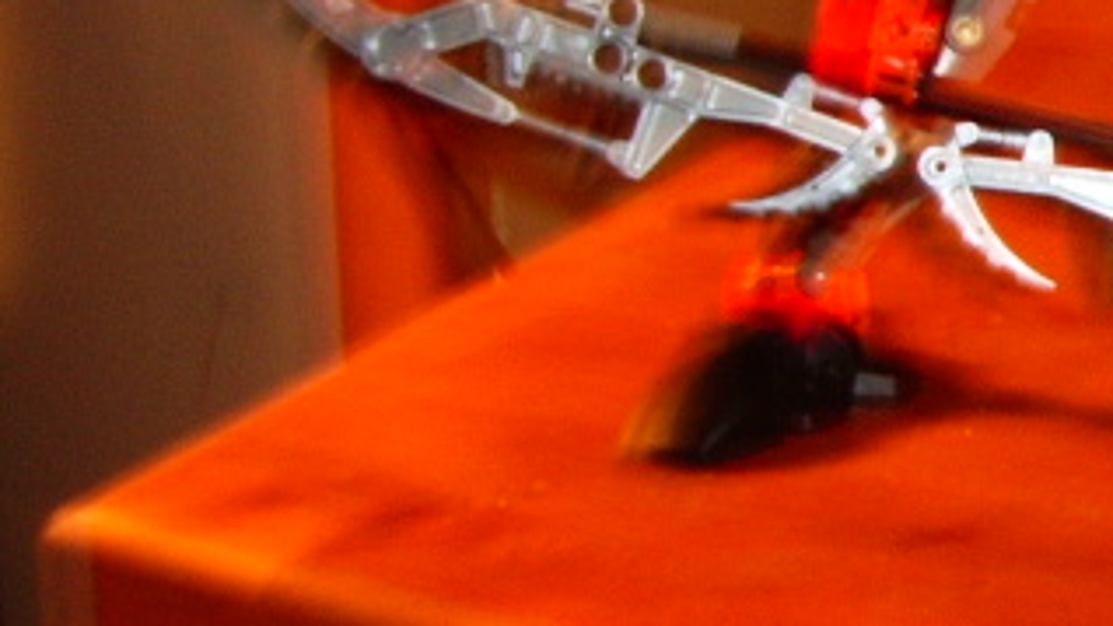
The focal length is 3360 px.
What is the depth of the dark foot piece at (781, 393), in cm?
61.5
